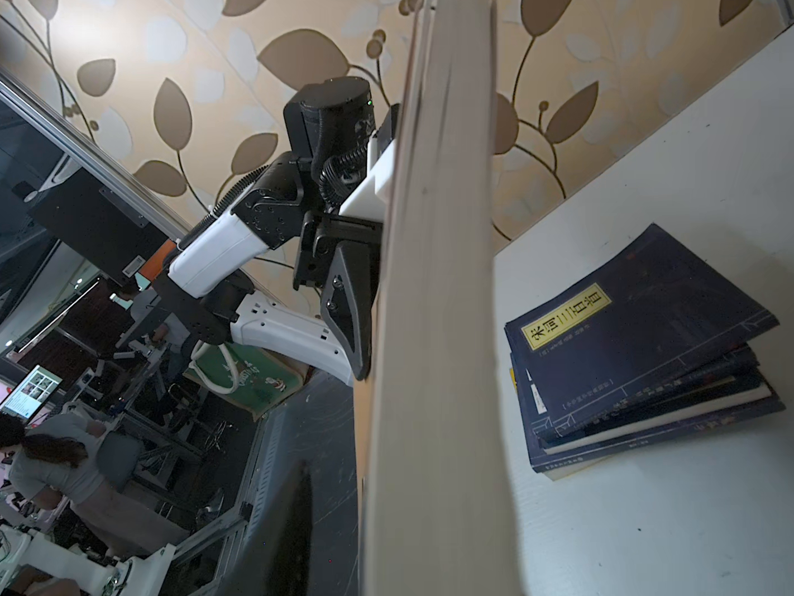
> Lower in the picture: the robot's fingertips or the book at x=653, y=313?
the robot's fingertips
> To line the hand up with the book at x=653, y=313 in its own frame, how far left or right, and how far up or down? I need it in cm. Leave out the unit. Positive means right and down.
+26.8, +10.2
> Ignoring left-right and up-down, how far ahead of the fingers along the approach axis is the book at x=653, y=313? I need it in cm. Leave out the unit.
23.0
